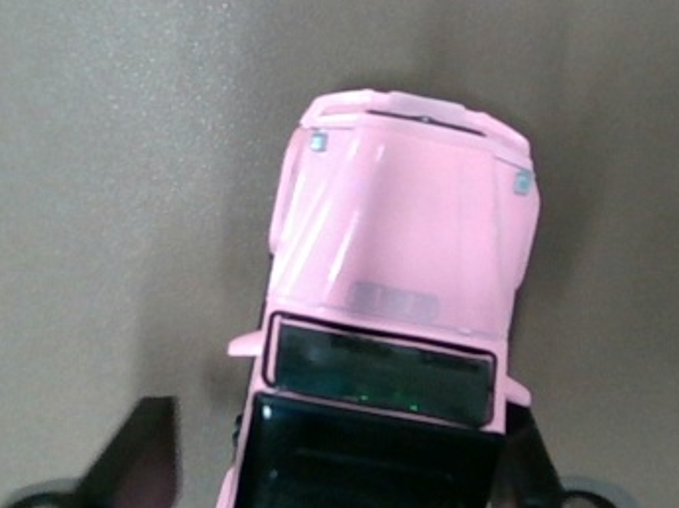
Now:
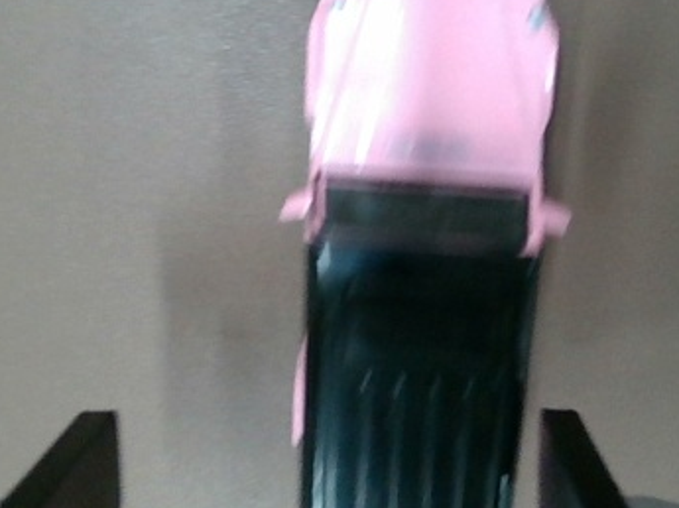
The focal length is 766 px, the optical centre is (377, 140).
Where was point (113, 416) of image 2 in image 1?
on the gripper
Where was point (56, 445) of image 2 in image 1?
on the gripper
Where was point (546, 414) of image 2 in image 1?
on the gripper
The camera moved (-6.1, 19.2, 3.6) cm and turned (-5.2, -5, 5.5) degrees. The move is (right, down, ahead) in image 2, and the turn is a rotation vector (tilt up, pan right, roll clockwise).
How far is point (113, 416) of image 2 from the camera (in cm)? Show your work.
Same point in image 1: it moves with the camera, so can't triangulate
Depth by eye ~ 14.9 cm
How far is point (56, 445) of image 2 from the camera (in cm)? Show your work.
Same point in image 1: it moves with the camera, so can't triangulate
Depth by eye ~ 13.4 cm
